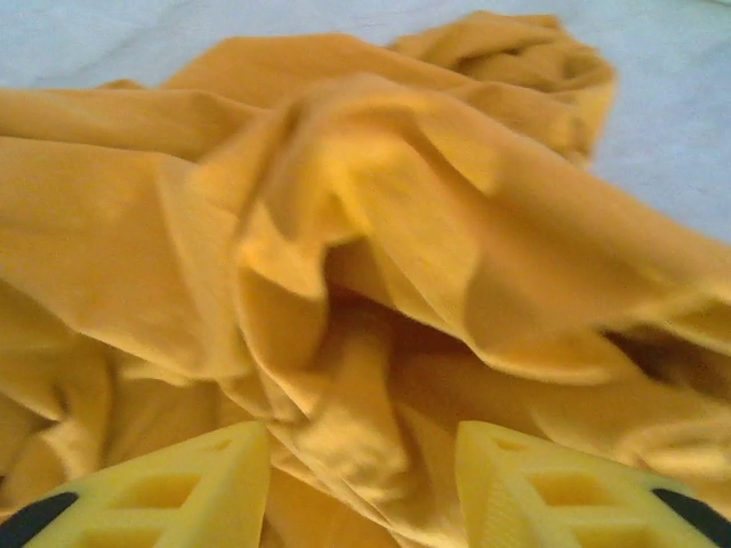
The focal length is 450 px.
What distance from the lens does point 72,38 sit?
9.26 inches

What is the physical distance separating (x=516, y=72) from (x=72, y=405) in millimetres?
299

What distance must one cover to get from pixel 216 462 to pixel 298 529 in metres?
0.164

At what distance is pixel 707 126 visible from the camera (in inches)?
14.72

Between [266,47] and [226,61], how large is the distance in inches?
0.87

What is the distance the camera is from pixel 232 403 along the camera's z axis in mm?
210

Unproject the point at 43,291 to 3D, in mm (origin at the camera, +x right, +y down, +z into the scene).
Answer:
(-102, 5, 144)

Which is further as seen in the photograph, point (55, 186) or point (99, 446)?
point (99, 446)

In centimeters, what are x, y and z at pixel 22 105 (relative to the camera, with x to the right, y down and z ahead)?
(-11.9, -6.0, 15.6)

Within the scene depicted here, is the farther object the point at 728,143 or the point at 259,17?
the point at 728,143

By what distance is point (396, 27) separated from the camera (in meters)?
0.300

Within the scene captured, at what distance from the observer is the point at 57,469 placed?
0.555 ft

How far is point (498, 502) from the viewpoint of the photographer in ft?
0.221

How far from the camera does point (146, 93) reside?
0.599 ft

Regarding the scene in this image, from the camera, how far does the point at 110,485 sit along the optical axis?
0.206 ft

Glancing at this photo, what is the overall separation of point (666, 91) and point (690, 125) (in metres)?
0.034

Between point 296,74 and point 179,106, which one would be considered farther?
point 296,74

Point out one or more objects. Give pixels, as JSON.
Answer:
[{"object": "cloth", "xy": [378, 228]}]
